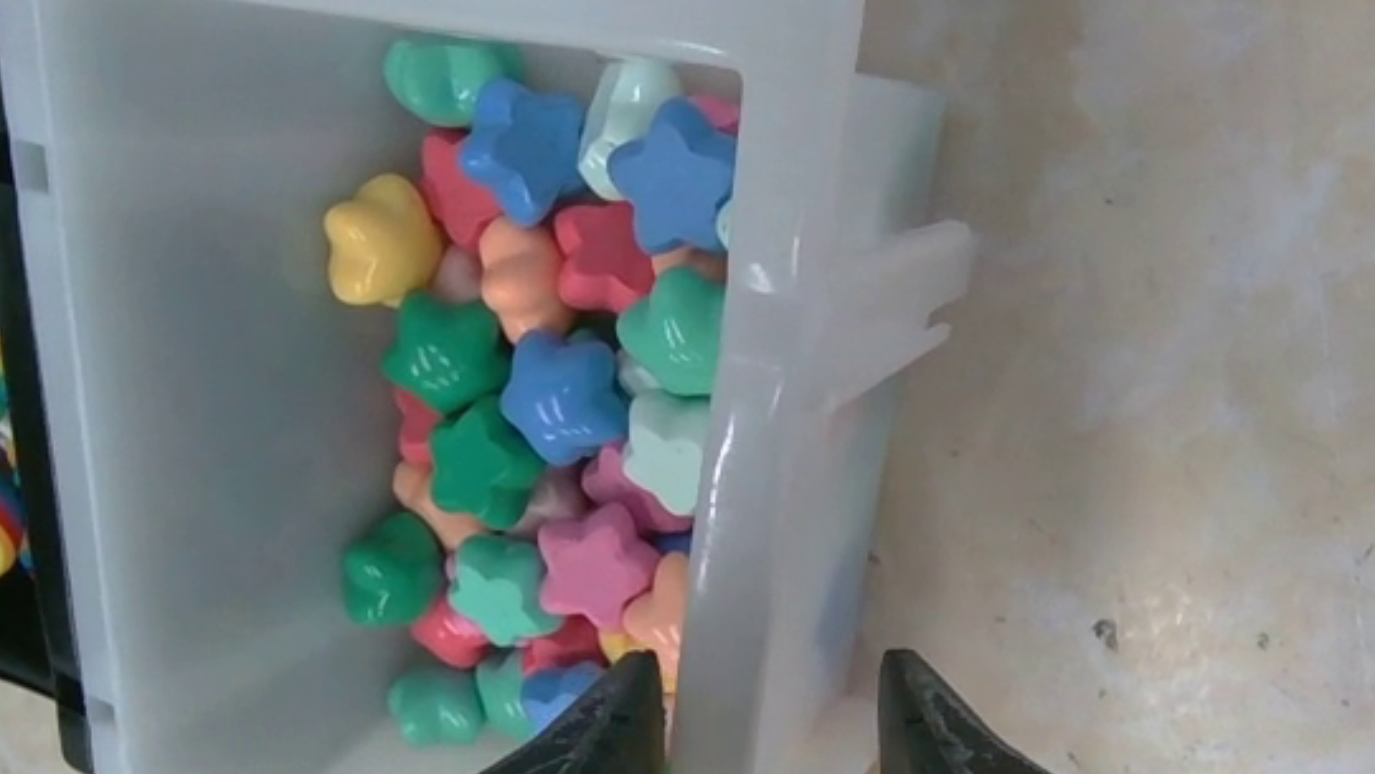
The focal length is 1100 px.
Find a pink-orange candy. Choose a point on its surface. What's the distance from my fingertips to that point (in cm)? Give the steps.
Where the fingertips would meet: at (770, 672), depth ≈ 14.9 cm
Pink-orange candy: at (518, 252), depth ≈ 19.1 cm
Forward = object depth - fingertip depth = 19.1 - 14.9 = 4.2 cm
Right of the fingertips ≈ -4.5 cm
Down from the fingertips ≈ -6.7 cm
Straight-line distance = √(forward² + right² + down²) = √(4.2² + (-4.5)² + (-6.7)²) = 9.1 cm
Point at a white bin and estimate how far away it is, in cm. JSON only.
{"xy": [183, 189], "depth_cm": 16.4}
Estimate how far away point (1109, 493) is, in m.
0.19
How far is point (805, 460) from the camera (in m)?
0.12
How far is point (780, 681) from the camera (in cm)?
14.0
